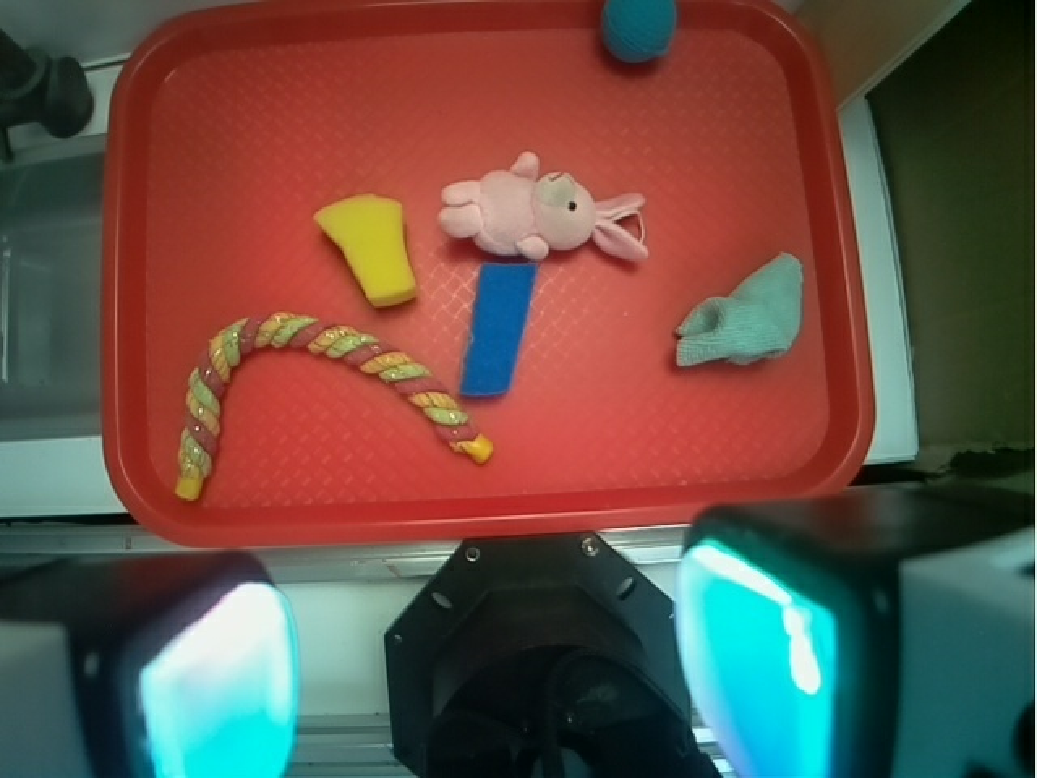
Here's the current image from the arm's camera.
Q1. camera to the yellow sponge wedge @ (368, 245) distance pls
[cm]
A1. The camera is 27.8 cm from the yellow sponge wedge @ (368, 245).

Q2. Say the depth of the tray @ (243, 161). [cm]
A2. Close to 29.7 cm.

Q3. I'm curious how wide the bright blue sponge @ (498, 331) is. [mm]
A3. My estimate is 29 mm.

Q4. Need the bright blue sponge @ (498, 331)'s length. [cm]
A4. My estimate is 7.3 cm.

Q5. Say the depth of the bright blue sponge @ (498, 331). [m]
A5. Depth: 0.287 m.

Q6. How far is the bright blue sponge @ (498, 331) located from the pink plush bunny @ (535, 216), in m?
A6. Estimated: 0.063 m.

